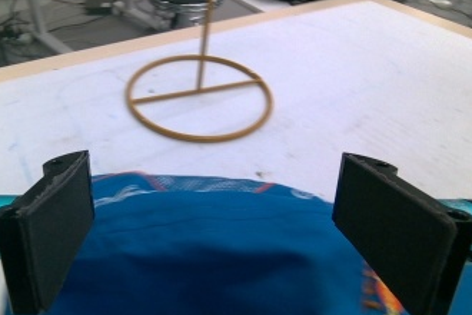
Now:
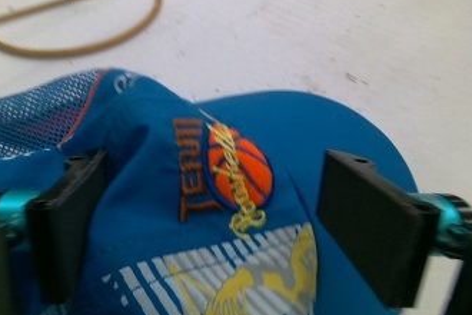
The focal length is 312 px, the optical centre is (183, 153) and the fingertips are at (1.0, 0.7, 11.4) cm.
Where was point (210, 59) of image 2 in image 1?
[315, 165]
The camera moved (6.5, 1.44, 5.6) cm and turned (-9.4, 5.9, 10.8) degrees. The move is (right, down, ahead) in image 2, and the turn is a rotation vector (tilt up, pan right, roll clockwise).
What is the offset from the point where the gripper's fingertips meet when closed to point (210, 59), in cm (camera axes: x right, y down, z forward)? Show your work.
In image 1: (315, 165)
Lens distortion: small
Without the rotation = (315, 165) rotated by (9.4, -5.9, -10.8) degrees = (275, 93)
Shift in x = 275 − 210 = 65 px
Pixels from centre = 275 − 183 = 92 px
Depth = (focal length × move right − pixels from centre × move ahead) / shift = (312 × 6.5 − 92 × 5.6) / 65 = (2028 − 515.2) / 65 = 1512.8 / 65 = 23.3 cm
Right of the camera = (x − centre x) × depth / focal length = (210 − 183) × 23.3 / 312 = 2.0 cm
Down from the camera = (y − centre y) × depth / focal length = (59 − 153) × 23.3 / 312 = -7.0 cm
From the fingertips = (right, down, depth) − fingertips = (2.0, -7.0, 23.3) − (1.0, 0.7, 11.4) = (1.0, -7.7, 11.9) cm
Between the fingers? no
